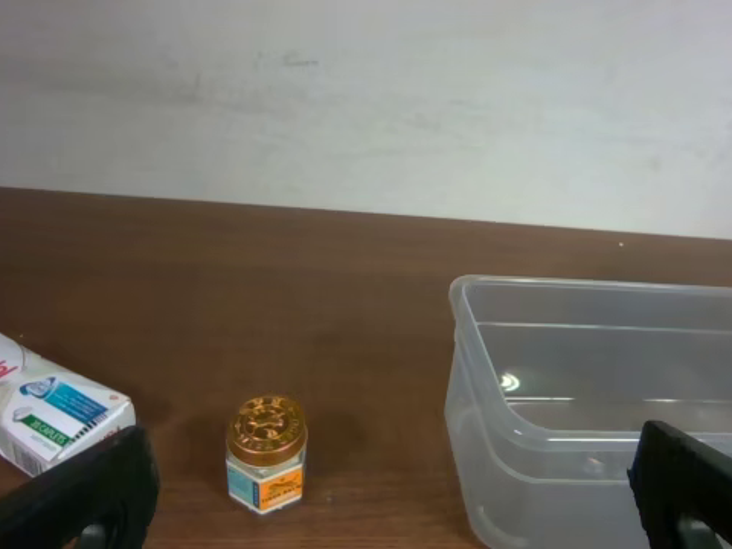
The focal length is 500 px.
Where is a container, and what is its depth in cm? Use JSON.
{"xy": [589, 357], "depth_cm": 34.9}
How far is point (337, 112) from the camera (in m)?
0.57
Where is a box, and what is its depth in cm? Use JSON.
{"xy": [37, 412], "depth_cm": 25.8}
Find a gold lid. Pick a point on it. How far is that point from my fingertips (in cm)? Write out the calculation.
Where the fingertips would meet: pixel (395, 451), depth ≈ 9.5 cm
Gold lid: pixel (267, 427), depth ≈ 24.7 cm
Ahead = object depth - fingertip depth = 24.7 - 9.5 = 15.2 cm
Right of the fingertips ≈ -6.5 cm
Down from the fingertips ≈ 4.2 cm
Total distance = sqrt(ahead^2 + right^2 + down^2) = sqrt(15.2^2 + (-6.5)^2 + 4.2^2) = 17.1 cm
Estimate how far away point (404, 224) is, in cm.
61.3
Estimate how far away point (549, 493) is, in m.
0.23
